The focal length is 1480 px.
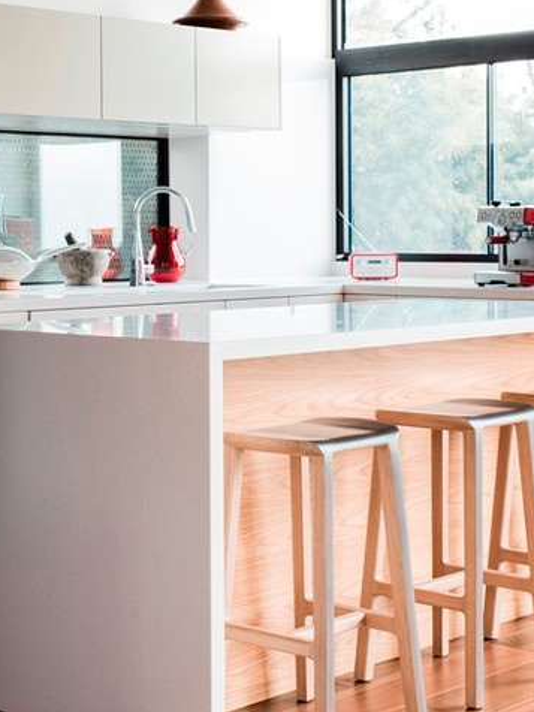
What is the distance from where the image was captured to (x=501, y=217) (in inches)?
218

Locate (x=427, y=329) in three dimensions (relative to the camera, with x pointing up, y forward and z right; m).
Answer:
(0.06, 3.30, 0.35)

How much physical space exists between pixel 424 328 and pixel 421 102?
10.7 ft

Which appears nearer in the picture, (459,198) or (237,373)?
(237,373)

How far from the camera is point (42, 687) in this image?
3.33m

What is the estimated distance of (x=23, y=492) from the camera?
3328 mm

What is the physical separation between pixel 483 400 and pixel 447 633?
0.65m

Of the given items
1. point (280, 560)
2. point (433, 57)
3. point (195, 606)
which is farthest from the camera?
point (433, 57)

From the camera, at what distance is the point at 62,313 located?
4.95 metres

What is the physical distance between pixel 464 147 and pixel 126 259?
149 centimetres

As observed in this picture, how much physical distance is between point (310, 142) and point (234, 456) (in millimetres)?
3576

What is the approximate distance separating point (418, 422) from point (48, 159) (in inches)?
111

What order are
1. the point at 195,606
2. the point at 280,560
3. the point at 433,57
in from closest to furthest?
the point at 195,606
the point at 280,560
the point at 433,57

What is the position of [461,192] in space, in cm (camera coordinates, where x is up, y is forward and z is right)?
(69, 622, 82)

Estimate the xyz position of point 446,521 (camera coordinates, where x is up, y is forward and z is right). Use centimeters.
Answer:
(-44, 406, 48)

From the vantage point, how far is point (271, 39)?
6094 mm

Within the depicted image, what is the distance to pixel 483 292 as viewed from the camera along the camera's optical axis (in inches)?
219

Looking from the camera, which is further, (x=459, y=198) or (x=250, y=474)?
(x=459, y=198)

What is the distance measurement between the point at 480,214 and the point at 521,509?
60.3 inches

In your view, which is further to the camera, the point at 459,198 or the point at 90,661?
the point at 459,198

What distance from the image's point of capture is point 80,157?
19.7 feet

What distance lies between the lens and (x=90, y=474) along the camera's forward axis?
125 inches

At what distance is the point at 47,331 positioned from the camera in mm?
3264
